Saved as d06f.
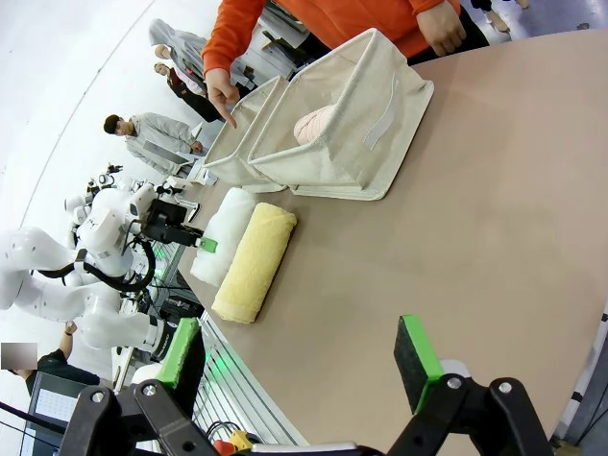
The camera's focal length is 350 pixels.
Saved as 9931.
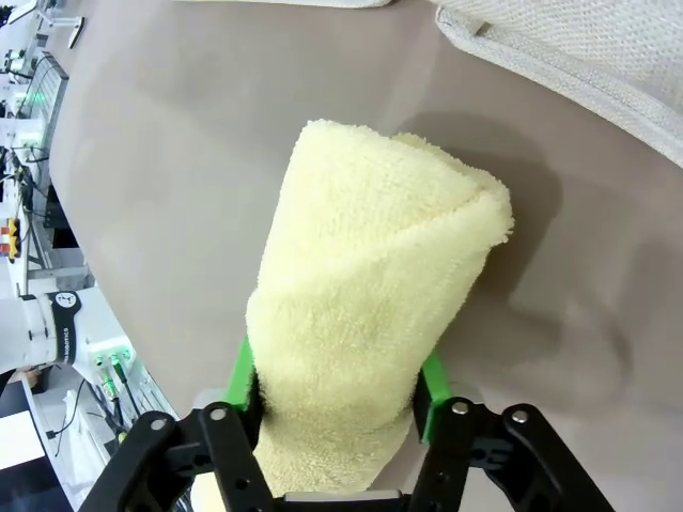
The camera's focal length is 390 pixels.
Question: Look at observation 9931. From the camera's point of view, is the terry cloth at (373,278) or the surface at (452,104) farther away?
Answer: It's the surface at (452,104).

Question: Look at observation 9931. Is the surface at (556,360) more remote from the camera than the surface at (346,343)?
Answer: Yes

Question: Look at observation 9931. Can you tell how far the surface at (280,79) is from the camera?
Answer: 215mm.

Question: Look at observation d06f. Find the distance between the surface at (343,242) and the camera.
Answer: Approximately 496mm.

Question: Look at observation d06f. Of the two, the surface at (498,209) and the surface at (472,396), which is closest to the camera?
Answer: The closer one is the surface at (472,396).

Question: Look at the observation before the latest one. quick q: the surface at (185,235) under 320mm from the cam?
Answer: No

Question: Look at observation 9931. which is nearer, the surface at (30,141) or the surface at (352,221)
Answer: The surface at (352,221), by the look of it.

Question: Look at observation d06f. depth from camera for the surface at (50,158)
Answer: Looks like 4063mm.

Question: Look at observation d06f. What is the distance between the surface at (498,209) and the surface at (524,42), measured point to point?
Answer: roughly 264mm

